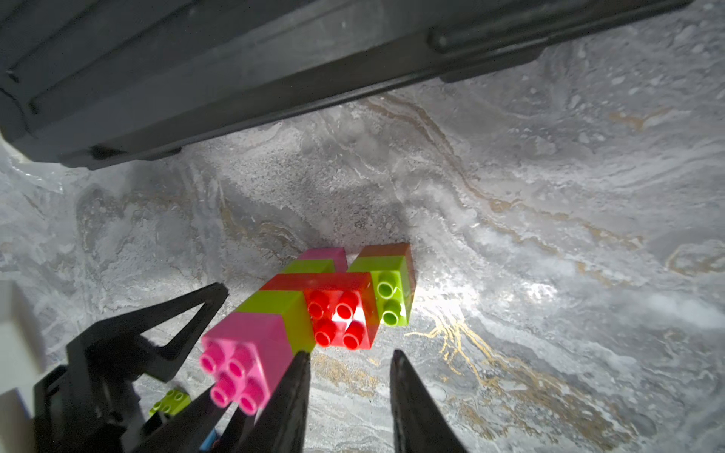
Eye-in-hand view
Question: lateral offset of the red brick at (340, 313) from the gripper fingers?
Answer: Maybe 7 millimeters to the left.

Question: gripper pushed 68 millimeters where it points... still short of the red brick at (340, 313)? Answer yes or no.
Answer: no

